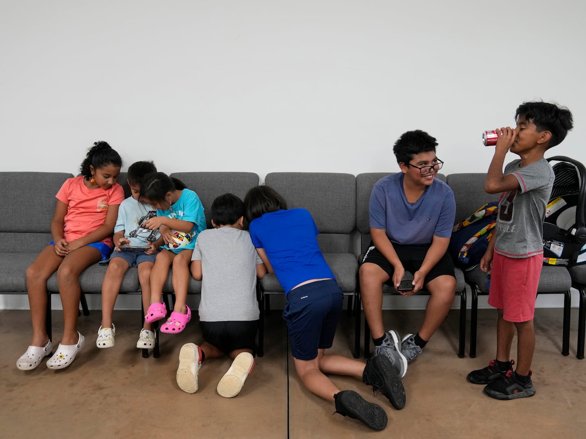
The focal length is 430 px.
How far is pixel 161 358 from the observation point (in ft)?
7.36

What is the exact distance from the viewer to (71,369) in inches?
83.7

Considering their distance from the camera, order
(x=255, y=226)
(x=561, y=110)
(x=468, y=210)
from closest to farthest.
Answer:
1. (x=561, y=110)
2. (x=255, y=226)
3. (x=468, y=210)

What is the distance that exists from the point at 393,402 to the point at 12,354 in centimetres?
198

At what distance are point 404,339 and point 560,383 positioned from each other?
72 centimetres

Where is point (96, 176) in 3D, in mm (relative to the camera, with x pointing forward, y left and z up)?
(2497, 1139, 248)

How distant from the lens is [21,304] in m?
2.94

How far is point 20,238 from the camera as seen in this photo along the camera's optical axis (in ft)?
8.63

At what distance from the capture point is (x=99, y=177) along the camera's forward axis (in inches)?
97.9

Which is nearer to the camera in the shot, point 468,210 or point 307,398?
point 307,398

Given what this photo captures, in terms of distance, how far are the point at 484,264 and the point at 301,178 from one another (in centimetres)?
115

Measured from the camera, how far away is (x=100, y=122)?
2.77m

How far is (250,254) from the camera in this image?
210 centimetres

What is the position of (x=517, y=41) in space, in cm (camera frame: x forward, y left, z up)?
(271, -144, 115)

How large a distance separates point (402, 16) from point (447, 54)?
378 millimetres

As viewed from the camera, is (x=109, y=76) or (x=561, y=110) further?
(x=109, y=76)

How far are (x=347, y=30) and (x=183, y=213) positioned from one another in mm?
1540

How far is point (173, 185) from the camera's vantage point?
237 cm

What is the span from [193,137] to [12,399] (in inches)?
66.9

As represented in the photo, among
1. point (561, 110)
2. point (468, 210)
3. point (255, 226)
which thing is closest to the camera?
point (561, 110)

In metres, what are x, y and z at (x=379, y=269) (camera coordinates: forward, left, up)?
(2.14, -0.44, -0.25)

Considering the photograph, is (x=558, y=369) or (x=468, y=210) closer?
(x=558, y=369)

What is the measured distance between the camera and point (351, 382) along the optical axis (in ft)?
6.42
